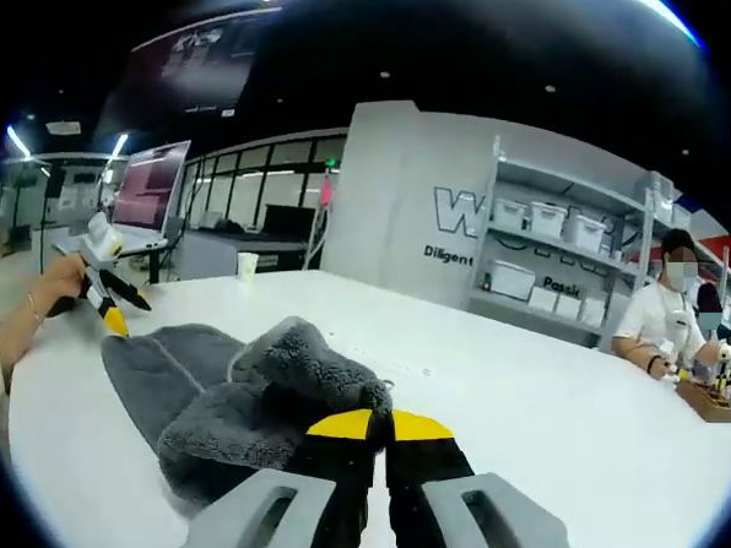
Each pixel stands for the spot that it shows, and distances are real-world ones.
Pixel column 156, row 243 and pixel column 546, row 233: distance? ~2.17 m
distance from camera to pixel column 176, row 346? ~0.29 m
Need to know the nearer one: pixel column 546, row 233 or pixel column 264, row 205. Pixel column 546, row 233
